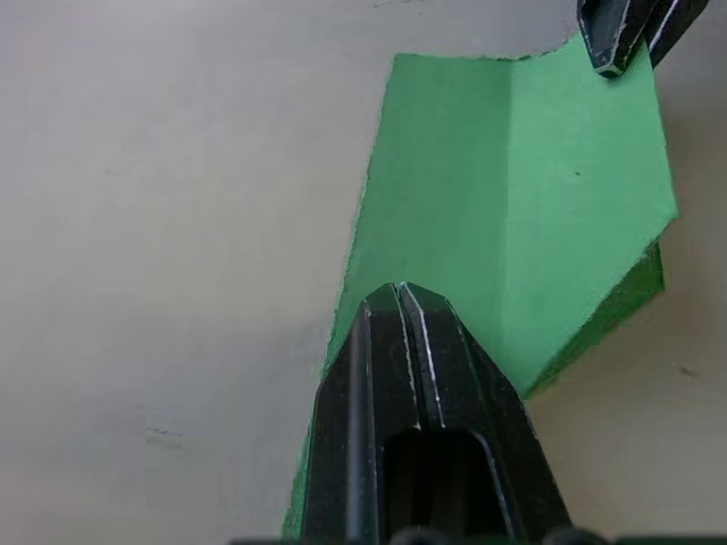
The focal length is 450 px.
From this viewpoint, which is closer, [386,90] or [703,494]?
[703,494]

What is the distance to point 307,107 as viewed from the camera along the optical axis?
0.459 feet

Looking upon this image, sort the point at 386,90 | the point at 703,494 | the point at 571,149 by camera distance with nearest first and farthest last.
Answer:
the point at 703,494, the point at 571,149, the point at 386,90

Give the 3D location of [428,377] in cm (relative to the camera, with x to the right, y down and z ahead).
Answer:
(0.9, 1.5, 6.4)

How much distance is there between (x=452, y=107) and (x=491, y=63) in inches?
0.88

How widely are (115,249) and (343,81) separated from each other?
0.086 m

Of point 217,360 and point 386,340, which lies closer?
point 386,340

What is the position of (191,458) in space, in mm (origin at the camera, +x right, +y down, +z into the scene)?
(-35, 38, 91)

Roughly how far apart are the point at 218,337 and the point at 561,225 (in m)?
0.082

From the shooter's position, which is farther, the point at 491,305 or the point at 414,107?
the point at 414,107

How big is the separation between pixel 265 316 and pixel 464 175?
6.2cm

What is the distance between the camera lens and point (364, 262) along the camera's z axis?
110 mm

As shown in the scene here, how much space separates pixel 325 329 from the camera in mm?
103

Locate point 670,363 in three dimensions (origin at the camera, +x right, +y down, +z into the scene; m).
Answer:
(0.062, 0.019, 0.089)

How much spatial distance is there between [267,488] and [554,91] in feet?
0.386

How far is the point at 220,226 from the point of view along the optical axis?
0.120 m

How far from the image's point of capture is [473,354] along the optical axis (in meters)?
0.069

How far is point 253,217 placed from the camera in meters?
0.121

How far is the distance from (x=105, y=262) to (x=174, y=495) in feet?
0.211

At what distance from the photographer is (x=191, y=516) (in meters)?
0.085

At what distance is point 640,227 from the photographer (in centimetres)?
8.0

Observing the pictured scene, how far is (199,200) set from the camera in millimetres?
126

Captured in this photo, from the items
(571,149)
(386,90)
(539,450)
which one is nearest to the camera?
(539,450)
